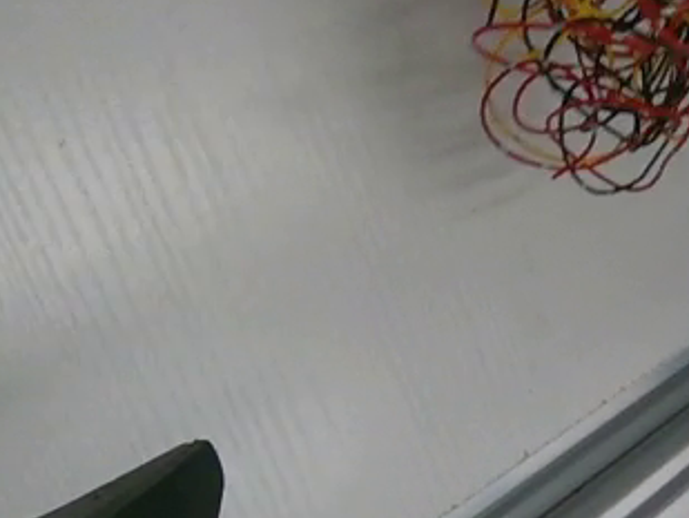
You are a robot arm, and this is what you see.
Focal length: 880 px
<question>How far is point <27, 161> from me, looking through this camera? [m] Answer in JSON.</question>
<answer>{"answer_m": 0.232}</answer>
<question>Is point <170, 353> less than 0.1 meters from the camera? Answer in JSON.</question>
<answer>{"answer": false}</answer>
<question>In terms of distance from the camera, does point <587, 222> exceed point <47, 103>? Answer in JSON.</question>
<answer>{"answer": true}</answer>
